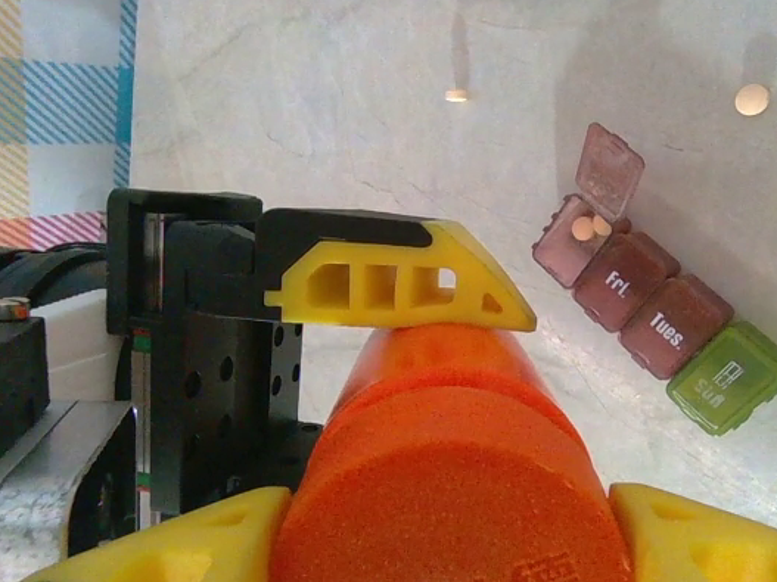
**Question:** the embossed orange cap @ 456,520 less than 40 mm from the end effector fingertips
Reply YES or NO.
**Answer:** YES

